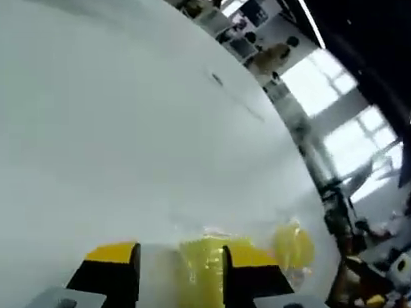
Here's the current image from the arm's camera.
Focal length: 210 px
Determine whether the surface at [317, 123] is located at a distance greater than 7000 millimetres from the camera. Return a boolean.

false

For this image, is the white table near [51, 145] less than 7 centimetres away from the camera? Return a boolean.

false

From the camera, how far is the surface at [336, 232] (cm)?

77.5

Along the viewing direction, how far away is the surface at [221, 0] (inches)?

91.9

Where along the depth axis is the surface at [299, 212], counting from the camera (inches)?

19.1

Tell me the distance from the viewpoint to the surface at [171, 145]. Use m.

0.230

